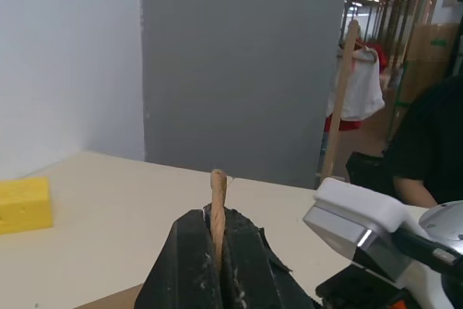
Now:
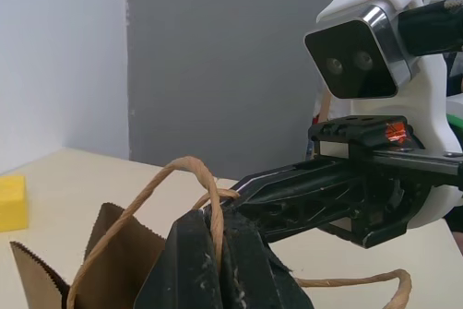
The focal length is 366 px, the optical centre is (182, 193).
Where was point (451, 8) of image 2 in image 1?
moved
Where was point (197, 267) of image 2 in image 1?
on the gripper
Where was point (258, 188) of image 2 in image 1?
moved
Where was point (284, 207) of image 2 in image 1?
moved
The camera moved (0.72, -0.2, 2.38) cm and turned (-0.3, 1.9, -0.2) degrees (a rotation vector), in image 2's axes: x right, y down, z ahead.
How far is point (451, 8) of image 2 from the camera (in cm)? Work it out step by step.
Match in image 1: it moved, so can't triangulate
Depth ≈ 12.3 cm
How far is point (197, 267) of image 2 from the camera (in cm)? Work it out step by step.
Match in image 1: it moves with the camera, so can't triangulate
Depth ≈ 6.7 cm
